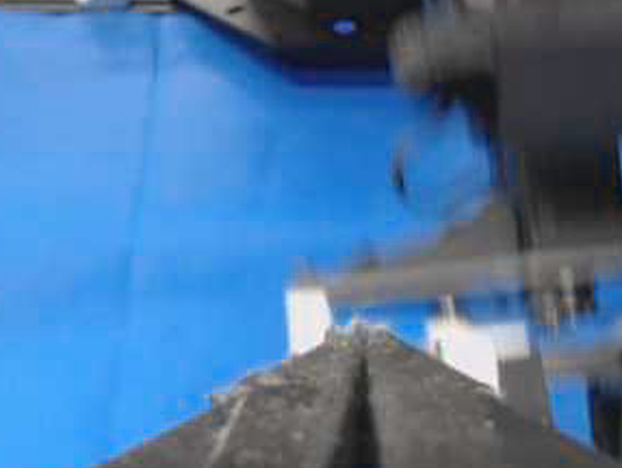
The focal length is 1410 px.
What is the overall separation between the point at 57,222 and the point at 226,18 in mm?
189

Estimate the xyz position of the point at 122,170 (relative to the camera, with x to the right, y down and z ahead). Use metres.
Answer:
(-0.093, -0.031, 0.703)

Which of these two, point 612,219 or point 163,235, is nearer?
point 612,219

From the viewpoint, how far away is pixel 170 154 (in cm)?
71.1

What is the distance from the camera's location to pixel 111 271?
63.6 centimetres

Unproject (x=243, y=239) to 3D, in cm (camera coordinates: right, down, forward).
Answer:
(-3.1, 0.3, 65.0)

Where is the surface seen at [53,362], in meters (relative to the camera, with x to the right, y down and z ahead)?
(-0.107, 0.054, 0.587)

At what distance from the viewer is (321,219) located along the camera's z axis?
2.159 feet

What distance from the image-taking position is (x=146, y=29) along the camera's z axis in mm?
823

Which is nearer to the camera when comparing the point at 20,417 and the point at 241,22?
the point at 20,417

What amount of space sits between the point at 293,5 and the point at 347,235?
0.206 metres

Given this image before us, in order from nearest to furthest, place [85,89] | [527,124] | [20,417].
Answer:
[527,124] < [20,417] < [85,89]

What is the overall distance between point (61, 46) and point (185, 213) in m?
0.187

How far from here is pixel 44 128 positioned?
73.8 centimetres

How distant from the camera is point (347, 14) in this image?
79.3 cm

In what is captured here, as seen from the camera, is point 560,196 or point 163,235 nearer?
point 560,196

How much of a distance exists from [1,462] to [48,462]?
19mm

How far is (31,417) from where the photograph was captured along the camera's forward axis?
1.840 feet

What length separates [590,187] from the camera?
0.353 metres

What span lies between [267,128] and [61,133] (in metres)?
0.106

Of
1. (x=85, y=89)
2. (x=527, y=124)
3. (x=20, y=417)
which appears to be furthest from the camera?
(x=85, y=89)

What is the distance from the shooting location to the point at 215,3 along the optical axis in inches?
32.23

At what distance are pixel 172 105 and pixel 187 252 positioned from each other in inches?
5.20
